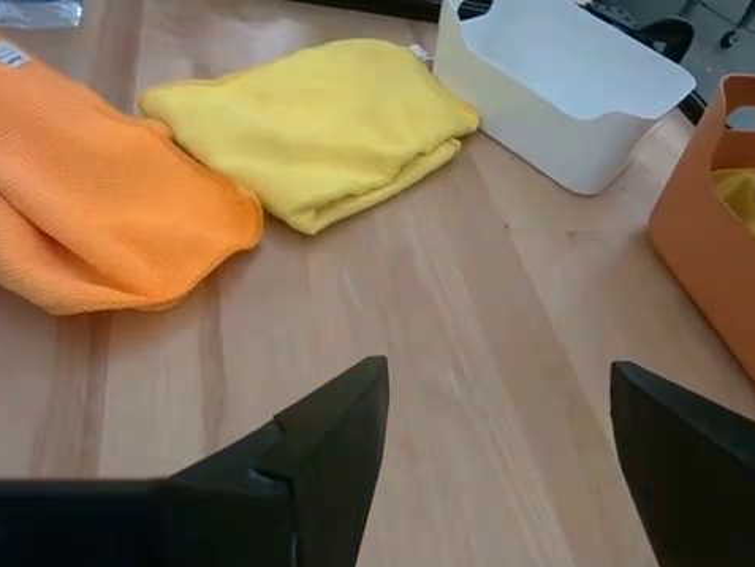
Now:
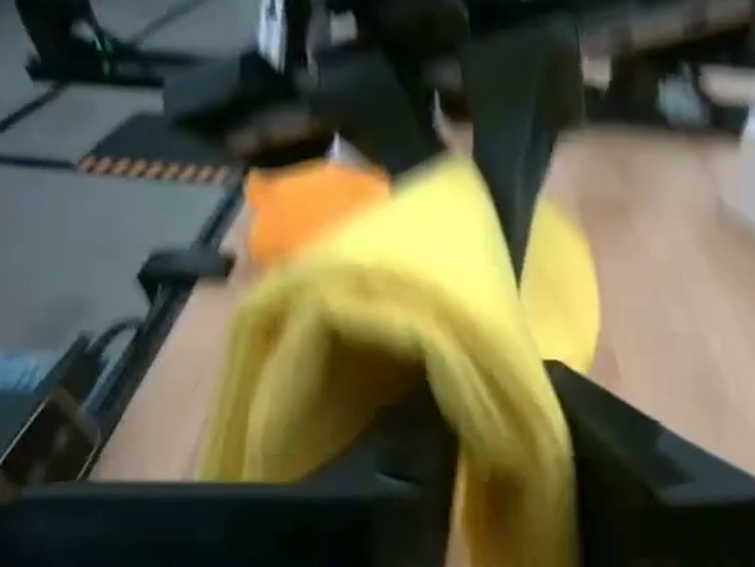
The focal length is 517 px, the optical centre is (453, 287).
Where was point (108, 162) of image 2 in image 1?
out of view
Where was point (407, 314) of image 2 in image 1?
moved
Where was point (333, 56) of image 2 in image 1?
moved
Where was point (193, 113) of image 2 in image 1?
moved
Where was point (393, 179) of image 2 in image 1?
moved
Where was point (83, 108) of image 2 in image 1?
out of view
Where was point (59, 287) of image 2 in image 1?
out of view
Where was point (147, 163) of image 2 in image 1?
out of view
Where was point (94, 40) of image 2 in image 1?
out of view
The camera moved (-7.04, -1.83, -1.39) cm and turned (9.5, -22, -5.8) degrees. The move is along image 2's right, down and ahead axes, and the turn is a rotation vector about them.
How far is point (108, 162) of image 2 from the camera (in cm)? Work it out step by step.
Match in image 1: out of view, so can't triangulate
Estimated depth ~ 184.0 cm
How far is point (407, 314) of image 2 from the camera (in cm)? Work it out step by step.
Match in image 1: it moved, so can't triangulate
Estimated depth ~ 7.5 cm
